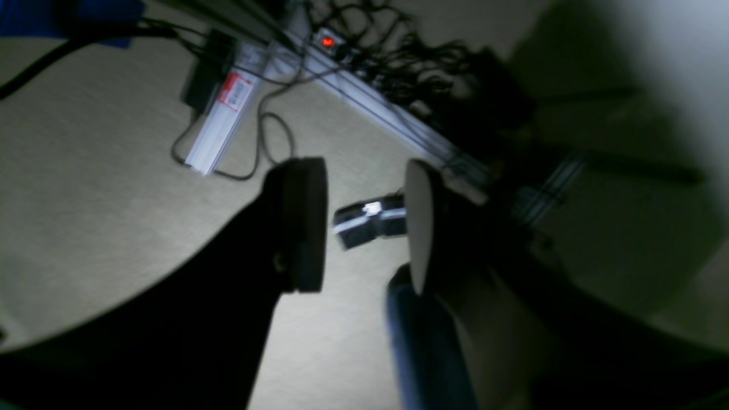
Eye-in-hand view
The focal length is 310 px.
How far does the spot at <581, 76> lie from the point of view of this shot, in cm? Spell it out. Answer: seventy centimetres
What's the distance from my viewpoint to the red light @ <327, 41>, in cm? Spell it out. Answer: sixty-eight centimetres
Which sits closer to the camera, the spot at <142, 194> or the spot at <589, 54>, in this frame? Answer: the spot at <589, 54>
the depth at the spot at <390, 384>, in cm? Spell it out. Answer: one hundred nineteen centimetres
